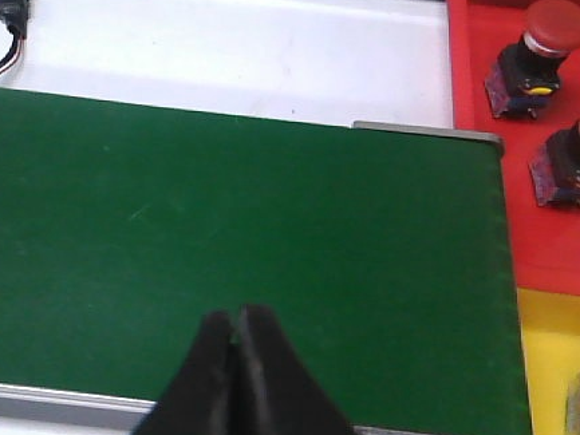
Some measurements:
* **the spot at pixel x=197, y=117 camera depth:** 13.1 in
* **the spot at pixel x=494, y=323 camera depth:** 11.9 in
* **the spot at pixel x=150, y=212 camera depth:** 12.1 in
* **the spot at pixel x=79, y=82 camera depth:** 16.5 in
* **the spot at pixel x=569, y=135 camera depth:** 15.0 in
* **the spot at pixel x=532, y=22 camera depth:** 15.0 in
